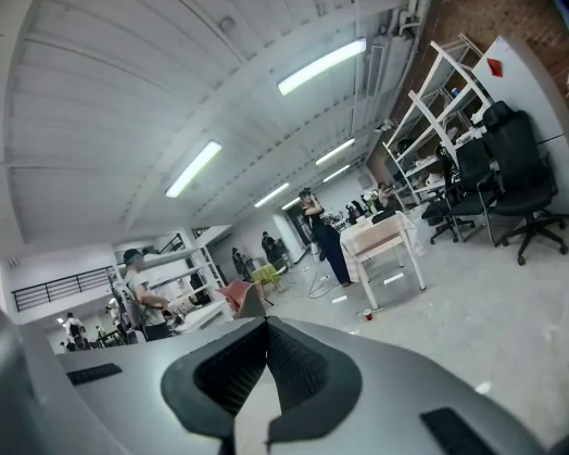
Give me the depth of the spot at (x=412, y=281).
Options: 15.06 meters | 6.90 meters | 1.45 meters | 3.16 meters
1.45 meters
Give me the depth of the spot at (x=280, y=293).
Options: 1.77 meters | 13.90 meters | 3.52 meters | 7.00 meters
3.52 meters
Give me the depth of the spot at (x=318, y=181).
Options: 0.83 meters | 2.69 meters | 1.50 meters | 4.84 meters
4.84 meters
